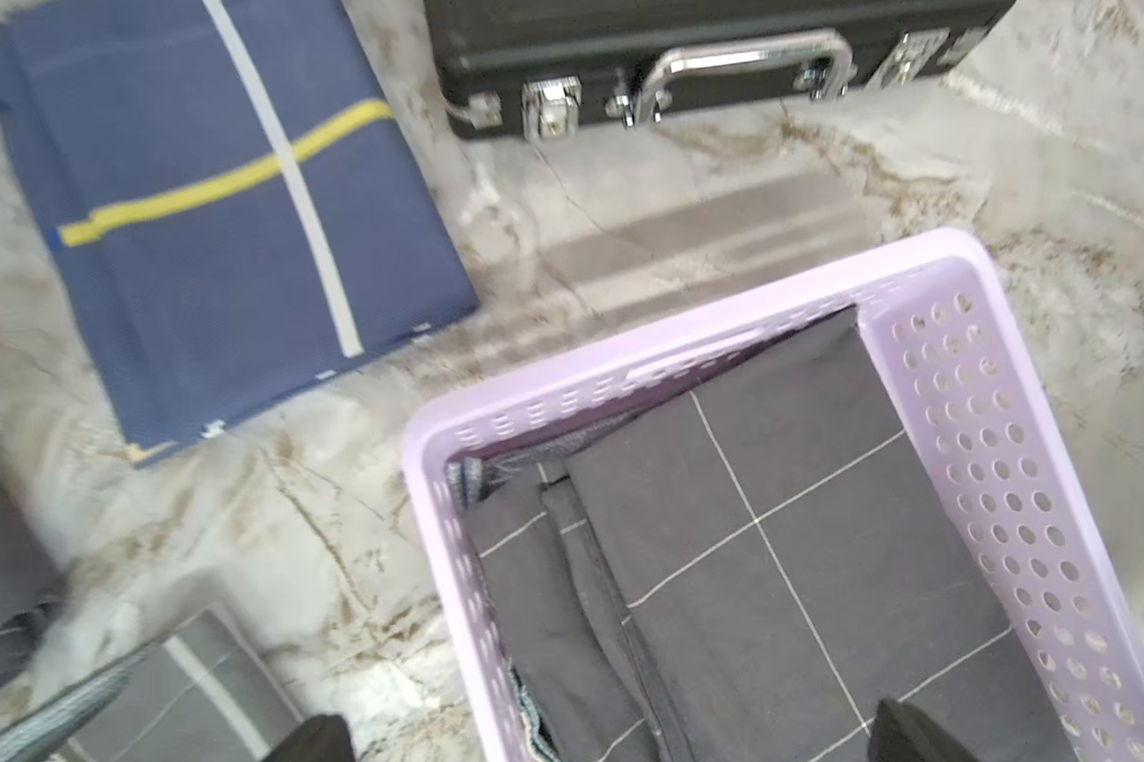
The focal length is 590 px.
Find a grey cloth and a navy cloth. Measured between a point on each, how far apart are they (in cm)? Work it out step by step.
Grey cloth: pixel (760, 557), depth ≈ 25.7 cm
Navy cloth: pixel (110, 82), depth ≈ 28.4 cm
Difference across the image ≈ 37.0 cm
Depth difference = 28.4 - 25.7 = 2.7 cm
Total distance = sqrt(difference across the image^2 + depth difference^2) = sqrt(37.0^2 + 2.7^2) = 37.1 cm
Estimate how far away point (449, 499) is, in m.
0.241
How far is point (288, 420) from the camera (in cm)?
28.8
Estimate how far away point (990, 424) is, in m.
0.261
